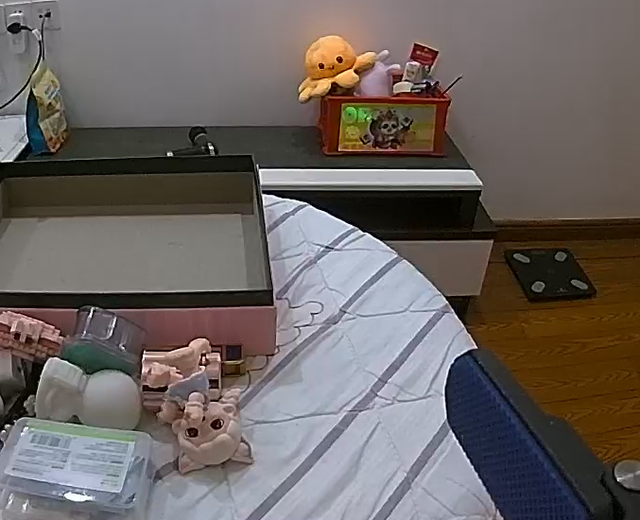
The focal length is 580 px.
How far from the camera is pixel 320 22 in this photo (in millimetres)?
1477

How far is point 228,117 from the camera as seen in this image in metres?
1.60

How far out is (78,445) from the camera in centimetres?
30.6

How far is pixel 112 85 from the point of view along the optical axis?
4.928 feet

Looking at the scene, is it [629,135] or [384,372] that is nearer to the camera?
[384,372]

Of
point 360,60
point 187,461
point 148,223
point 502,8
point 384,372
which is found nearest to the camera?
point 187,461

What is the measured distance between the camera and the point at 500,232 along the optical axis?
187.4 cm

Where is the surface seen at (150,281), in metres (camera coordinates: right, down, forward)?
(-0.144, 0.020, 0.486)

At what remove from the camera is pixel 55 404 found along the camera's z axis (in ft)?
1.07

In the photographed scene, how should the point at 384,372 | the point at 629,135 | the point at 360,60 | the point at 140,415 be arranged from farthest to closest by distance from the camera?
the point at 629,135, the point at 360,60, the point at 384,372, the point at 140,415

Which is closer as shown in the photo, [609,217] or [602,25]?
[602,25]

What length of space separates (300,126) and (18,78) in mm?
826

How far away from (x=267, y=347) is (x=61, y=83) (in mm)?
1375

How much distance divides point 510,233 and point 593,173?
1.184 feet

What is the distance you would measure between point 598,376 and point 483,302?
0.41m

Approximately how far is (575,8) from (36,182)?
1.59m

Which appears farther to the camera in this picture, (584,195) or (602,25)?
(584,195)

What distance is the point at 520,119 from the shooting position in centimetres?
169.5

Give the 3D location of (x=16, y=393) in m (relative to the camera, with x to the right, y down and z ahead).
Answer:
(-0.200, 0.097, 0.351)

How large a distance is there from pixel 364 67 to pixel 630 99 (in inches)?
38.69

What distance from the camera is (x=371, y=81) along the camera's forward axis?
139.5cm

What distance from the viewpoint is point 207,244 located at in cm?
54.0

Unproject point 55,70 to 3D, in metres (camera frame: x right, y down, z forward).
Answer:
(-0.735, -0.530, 1.455)
